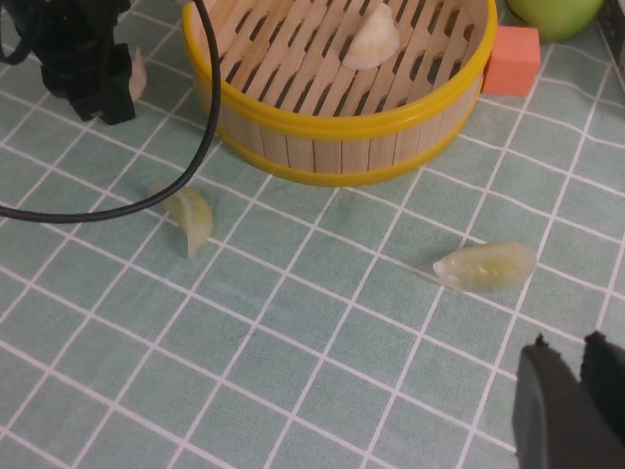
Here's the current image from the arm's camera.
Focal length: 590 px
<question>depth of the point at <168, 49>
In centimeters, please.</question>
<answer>49.9 centimeters</answer>
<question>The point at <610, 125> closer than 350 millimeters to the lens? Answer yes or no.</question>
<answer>no</answer>
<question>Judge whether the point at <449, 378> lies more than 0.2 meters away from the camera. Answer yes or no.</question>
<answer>yes</answer>
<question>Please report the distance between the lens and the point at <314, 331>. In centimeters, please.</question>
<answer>37.2 centimeters</answer>
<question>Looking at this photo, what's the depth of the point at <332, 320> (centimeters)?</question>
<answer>37.4 centimeters</answer>
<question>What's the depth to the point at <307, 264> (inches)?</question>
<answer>15.6 inches</answer>
